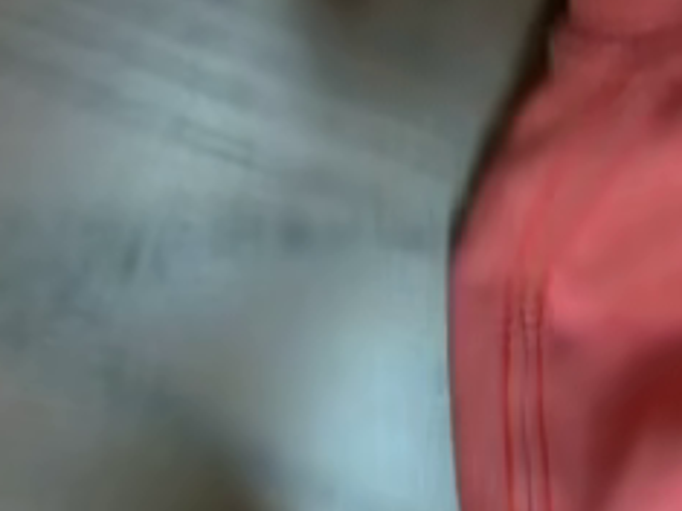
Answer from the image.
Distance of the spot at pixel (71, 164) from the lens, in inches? 6.7 in
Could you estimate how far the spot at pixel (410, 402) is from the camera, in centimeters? 19.0 cm
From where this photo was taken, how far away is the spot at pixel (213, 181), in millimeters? 170 mm
